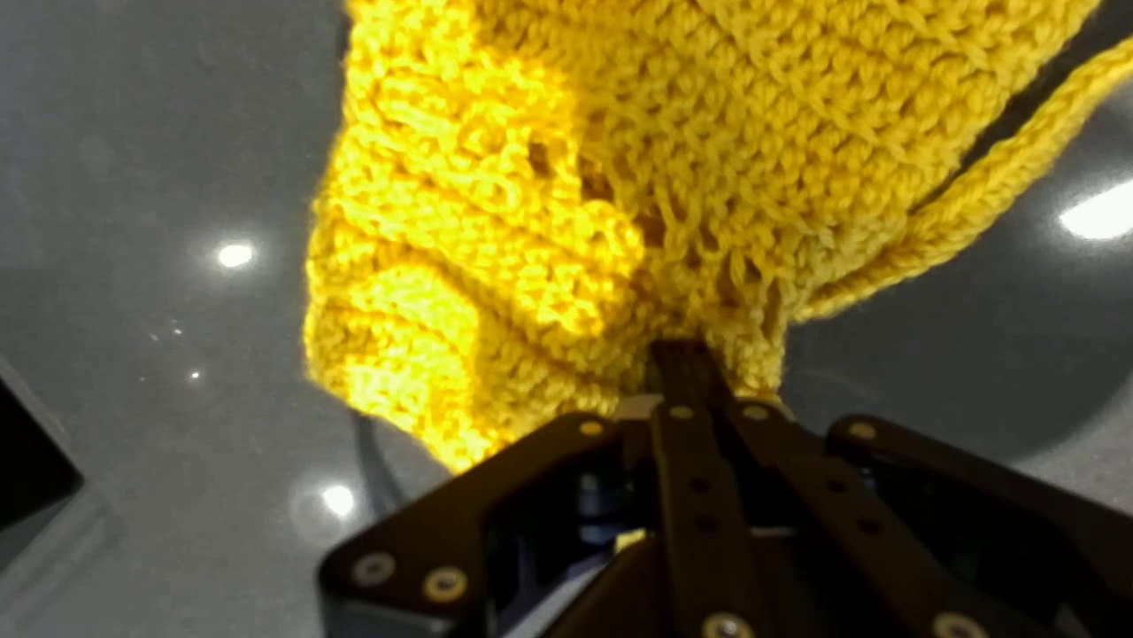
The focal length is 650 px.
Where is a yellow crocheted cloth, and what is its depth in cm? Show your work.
Pixel: (631, 171)
Edge pixels: (313, 235), (975, 235)
Size in pixels = 975 - 313 = 662 px
Real size ~ 16.9 cm
Depth = focal length * real size / size in pixels = 650 * 16.9 / 662 = 16.6 cm
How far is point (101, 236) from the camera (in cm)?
23.4
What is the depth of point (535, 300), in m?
0.16
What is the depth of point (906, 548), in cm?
8.4
